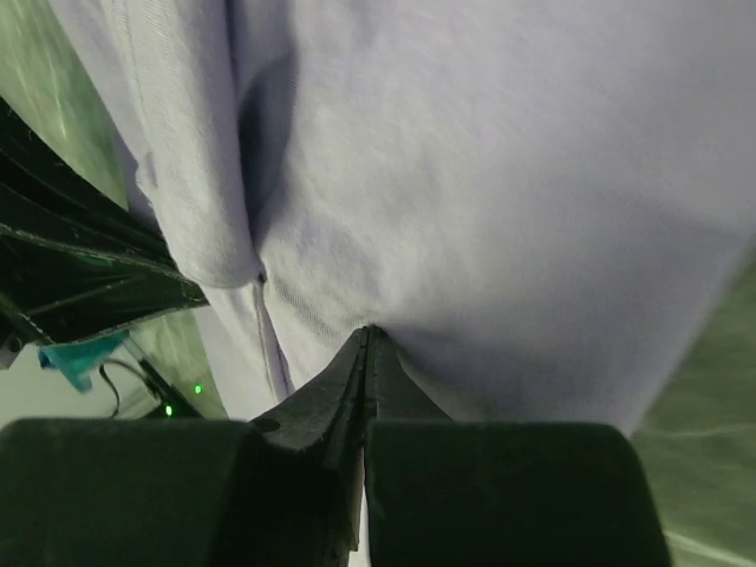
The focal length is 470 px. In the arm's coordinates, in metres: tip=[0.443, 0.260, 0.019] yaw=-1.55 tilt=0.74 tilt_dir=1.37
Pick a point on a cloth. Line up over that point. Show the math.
Cloth: at (508, 183)
Spot straight below the gripper: (377, 333)
Offset right in the picture: about 0.035 m
Offset up in the picture: about 0.068 m
Picture right, in the arm's axes = (cos(yaw), sin(yaw)) = (cos(-1.55), sin(-1.55)) = (0.021, -1.000)
Picture up, in the arm's axes = (-sin(yaw), cos(yaw)) = (1.000, 0.021)
Move = offset right * picture right + offset up * picture up = 0.035 * (0.021, -1.000) + 0.068 * (1.000, 0.021) = (0.069, -0.034) m
Target = tip + move = (0.443, 0.260) + (0.069, -0.034) = (0.512, 0.226) m
Length of the move = sqrt(0.069^2 + (-0.034)^2) = 0.077 m
Lined up already (within 0.02 m)? 0.077 >= 0.02, so no
